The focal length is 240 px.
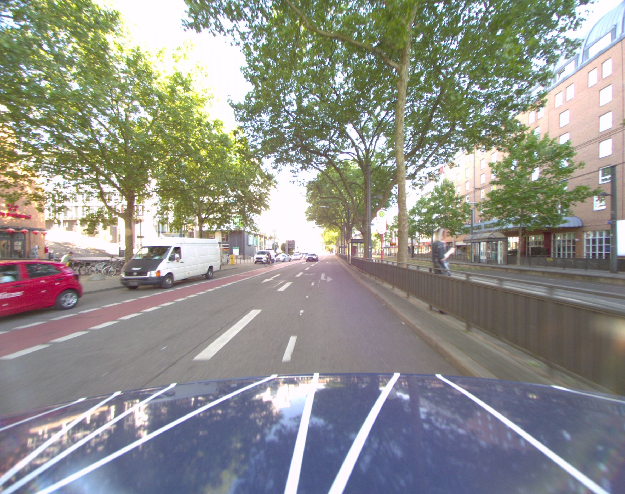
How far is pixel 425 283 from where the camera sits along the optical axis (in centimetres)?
538

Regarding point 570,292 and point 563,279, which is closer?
point 570,292

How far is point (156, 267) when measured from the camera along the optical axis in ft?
34.7

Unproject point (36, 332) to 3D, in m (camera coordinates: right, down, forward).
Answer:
(-6.17, 1.92, 5.39)

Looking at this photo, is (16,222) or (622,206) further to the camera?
(16,222)

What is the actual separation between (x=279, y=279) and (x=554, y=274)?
16.6 metres

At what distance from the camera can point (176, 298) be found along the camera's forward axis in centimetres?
906

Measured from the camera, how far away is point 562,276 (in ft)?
44.0

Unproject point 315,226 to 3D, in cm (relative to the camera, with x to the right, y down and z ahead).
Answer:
(50, -356, 4144)

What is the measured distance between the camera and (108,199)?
815 inches

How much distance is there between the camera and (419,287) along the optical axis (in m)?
5.75

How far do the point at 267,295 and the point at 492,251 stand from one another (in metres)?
22.8

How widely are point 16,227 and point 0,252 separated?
3275mm

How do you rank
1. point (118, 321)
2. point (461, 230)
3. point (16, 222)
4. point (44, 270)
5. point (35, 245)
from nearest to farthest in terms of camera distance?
1. point (118, 321)
2. point (44, 270)
3. point (16, 222)
4. point (35, 245)
5. point (461, 230)

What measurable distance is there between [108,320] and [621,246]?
3964 cm

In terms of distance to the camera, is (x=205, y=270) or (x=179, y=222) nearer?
(x=205, y=270)

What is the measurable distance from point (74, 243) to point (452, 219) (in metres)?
67.9

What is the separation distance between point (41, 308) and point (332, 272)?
14469mm

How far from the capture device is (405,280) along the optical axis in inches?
266

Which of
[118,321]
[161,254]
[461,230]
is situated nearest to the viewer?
[118,321]

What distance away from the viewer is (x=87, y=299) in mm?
9434

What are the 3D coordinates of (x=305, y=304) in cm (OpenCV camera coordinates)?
(-21, 184, 761)

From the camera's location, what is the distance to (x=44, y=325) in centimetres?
597
